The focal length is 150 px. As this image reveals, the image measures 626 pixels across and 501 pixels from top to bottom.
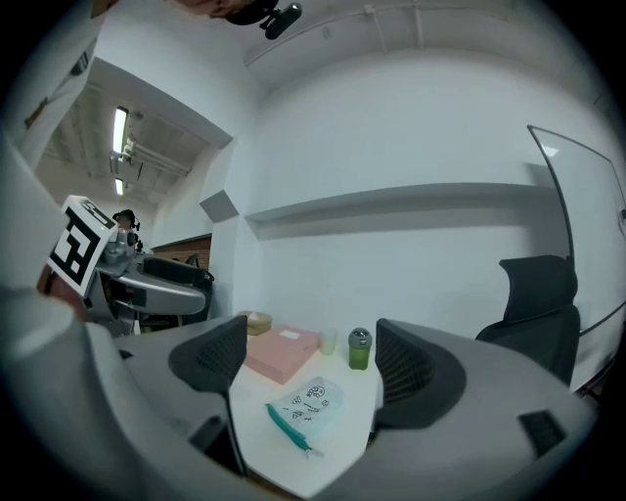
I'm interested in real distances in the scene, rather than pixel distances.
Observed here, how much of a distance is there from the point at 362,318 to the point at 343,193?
63.0 cm

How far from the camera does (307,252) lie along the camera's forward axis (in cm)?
88.8

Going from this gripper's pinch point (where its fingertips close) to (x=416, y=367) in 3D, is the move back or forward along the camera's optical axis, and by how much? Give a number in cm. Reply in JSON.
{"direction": "back", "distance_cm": 6.3}

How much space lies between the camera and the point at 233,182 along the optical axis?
90.7cm

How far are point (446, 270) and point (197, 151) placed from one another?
3.642 m

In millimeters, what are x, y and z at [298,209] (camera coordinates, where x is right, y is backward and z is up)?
(-82, -864, 218)

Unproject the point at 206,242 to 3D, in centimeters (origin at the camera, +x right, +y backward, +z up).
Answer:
(-126.1, -154.5, 5.0)

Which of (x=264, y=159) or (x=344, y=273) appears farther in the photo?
(x=264, y=159)

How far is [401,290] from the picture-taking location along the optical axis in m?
0.630

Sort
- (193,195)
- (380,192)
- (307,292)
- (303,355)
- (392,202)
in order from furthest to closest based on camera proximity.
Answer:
(193,195)
(307,292)
(392,202)
(380,192)
(303,355)

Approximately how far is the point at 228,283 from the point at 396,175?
115.1 centimetres

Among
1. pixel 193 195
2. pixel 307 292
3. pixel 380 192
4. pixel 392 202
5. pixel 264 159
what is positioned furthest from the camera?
pixel 193 195

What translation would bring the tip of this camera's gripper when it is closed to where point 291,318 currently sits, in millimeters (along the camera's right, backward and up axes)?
(-123, -772, -406)

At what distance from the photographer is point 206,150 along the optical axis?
1.884 meters

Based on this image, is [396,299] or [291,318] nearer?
[396,299]

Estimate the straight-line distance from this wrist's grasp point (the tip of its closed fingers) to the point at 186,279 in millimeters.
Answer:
196

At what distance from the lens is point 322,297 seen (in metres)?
0.807

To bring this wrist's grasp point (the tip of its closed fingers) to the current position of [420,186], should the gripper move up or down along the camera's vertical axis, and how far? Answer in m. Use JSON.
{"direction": "up", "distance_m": 0.308}

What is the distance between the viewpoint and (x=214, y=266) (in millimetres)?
1027

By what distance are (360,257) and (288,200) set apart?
1.661ft

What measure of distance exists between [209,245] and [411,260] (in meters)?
1.870

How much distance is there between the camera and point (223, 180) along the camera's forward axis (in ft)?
2.862

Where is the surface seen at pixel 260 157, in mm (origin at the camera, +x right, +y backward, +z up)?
(-401, -1009, 692)

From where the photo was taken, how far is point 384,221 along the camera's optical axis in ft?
2.323

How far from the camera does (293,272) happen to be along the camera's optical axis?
91.7cm

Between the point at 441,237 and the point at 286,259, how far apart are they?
34.92 inches
